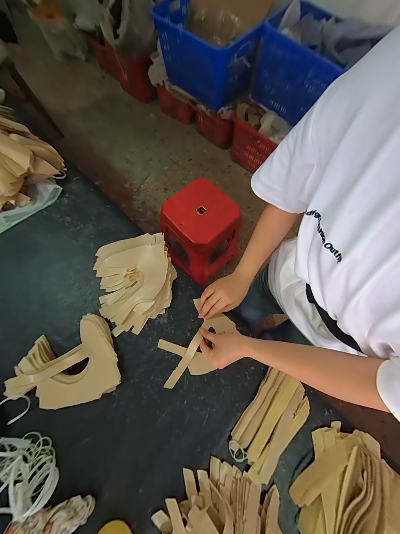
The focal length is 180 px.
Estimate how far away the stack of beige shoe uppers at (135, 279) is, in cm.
46.6
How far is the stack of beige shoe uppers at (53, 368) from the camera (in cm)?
39.1
